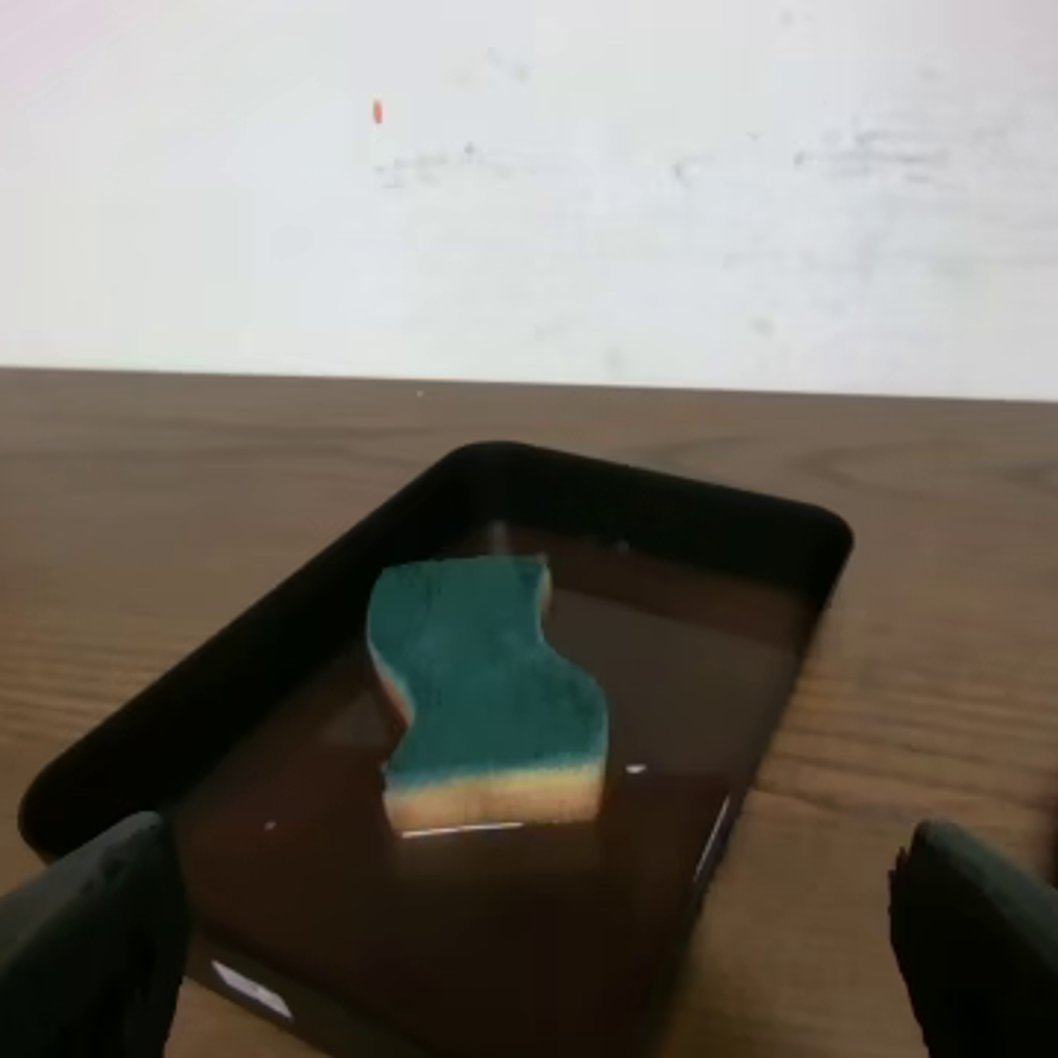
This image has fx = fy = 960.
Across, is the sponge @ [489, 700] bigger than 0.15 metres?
no
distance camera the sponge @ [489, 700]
The sponge @ [489, 700] sits about 31.9 centimetres away.
